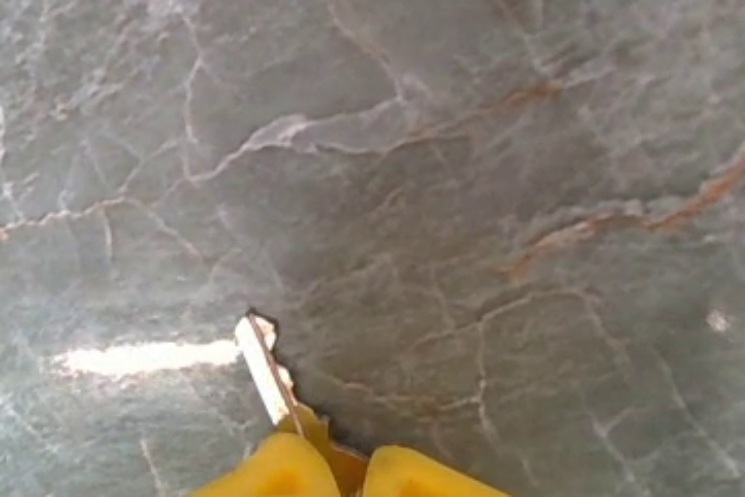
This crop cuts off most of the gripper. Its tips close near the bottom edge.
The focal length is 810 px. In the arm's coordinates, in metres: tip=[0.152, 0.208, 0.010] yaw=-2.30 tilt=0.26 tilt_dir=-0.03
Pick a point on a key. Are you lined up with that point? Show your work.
Key: at (269, 370)
Going straight down, the gripper lands at: (364, 482)
Offset right in the picture: about -0.011 m
Offset up in the picture: about 0.013 m
Picture right, in the arm's axes = (cos(yaw), sin(yaw)) = (cos(-2.30), sin(-2.30)) = (-0.666, -0.746)
Picture up, in the arm's axes = (-sin(yaw), cos(yaw)) = (0.746, -0.666)
Move = offset right * picture right + offset up * picture up = -0.011 * (-0.666, -0.746) + 0.013 * (0.746, -0.666) = (0.017, 0.000) m
Target = tip + move = (0.152, 0.208) + (0.017, 0.000) = (0.169, 0.208) m
Length of the move = sqrt(0.017^2 + 0.000^2) = 0.017 m
Lined up (within 0.02 m)? 0.017 < 0.02, so yes
